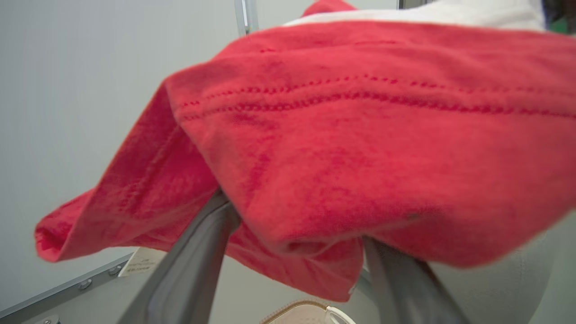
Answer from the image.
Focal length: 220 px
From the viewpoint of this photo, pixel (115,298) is 0.647 m away.
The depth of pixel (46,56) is 0.478 m.
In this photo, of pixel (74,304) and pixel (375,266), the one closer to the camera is pixel (375,266).
